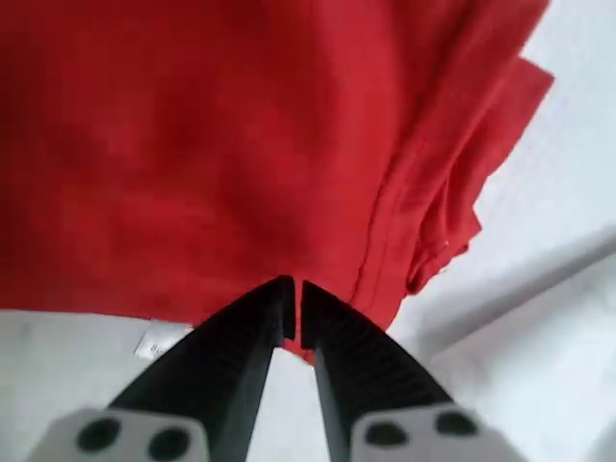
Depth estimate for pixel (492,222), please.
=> It's 16.3 centimeters away.
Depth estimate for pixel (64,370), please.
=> It's 18.7 centimeters away.
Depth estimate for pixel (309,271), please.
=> It's 15.5 centimeters away.
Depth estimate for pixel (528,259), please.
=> It's 16.9 centimeters away.
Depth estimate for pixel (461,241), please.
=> It's 16.3 centimeters away.
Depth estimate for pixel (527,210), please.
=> It's 16.1 centimeters away.
